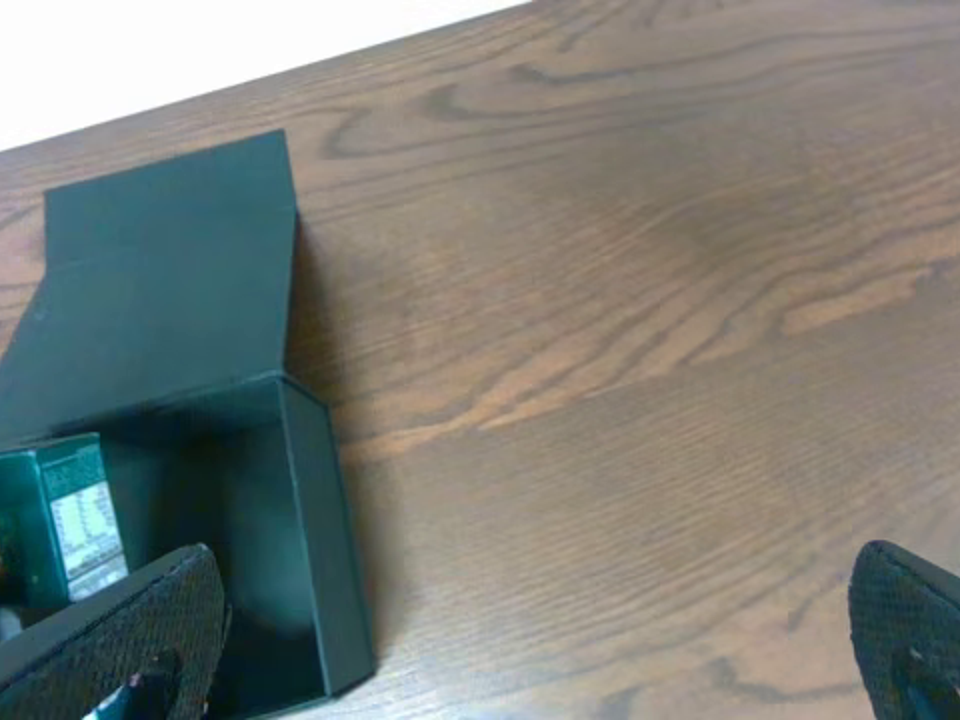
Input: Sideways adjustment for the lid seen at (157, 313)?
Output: Roughly 25.1 cm left for the lid seen at (157, 313).
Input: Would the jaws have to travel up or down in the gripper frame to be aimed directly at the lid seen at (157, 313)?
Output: To aim directly at the lid seen at (157, 313), the end effector must shift, in its own frame, down.
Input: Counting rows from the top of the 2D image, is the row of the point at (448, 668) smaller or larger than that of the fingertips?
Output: The row number is larger for the point at (448, 668).
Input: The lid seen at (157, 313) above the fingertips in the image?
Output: Yes.
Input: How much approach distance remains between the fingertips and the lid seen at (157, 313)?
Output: I'd say 33.4 cm.
